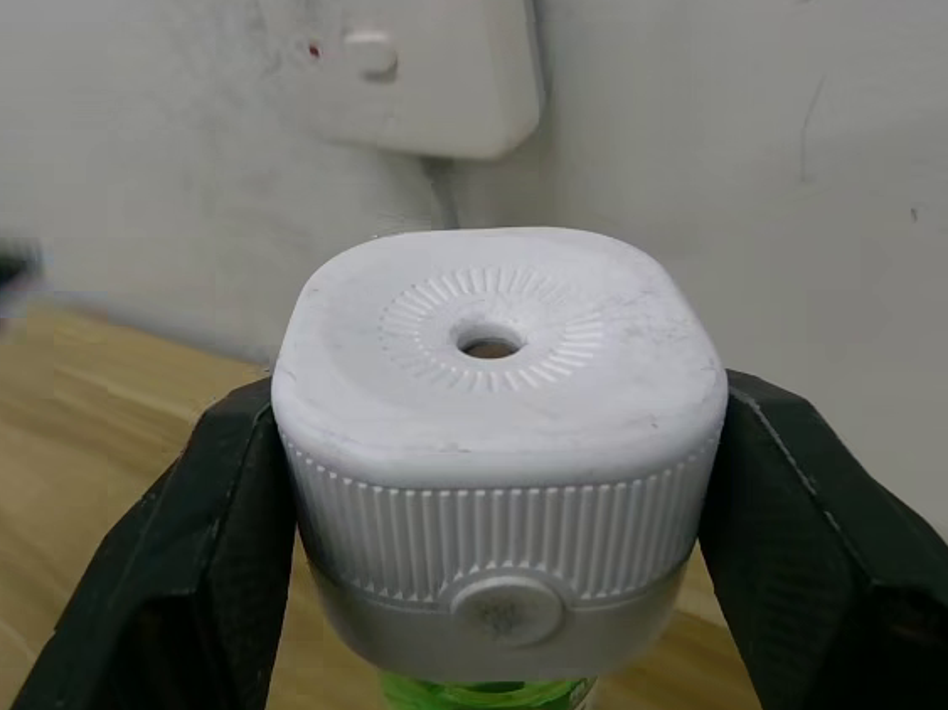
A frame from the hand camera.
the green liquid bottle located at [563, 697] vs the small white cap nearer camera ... The small white cap.
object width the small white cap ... 4.7 cm.
